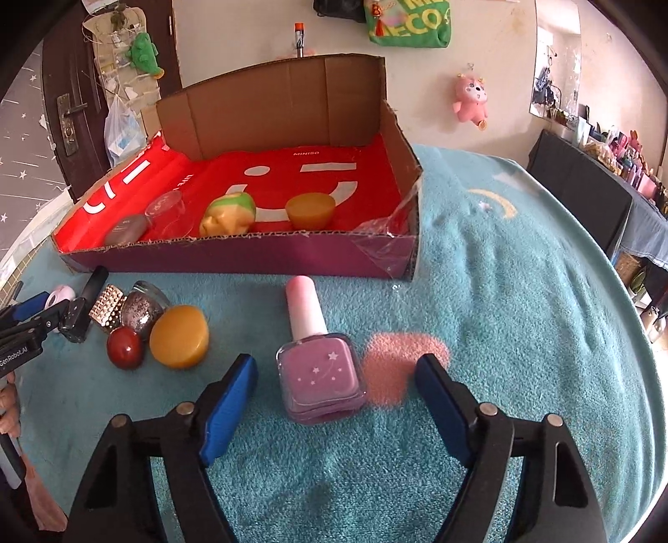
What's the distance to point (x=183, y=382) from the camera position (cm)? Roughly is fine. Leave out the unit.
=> 11
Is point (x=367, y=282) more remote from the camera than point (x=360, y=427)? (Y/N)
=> Y
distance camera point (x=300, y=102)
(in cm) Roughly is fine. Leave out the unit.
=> 27
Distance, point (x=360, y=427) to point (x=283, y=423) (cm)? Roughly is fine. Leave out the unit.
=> 3
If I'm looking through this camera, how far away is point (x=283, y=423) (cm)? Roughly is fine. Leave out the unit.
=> 10
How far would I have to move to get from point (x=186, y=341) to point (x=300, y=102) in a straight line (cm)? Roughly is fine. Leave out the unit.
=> 32
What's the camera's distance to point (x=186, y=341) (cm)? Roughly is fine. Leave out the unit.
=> 11
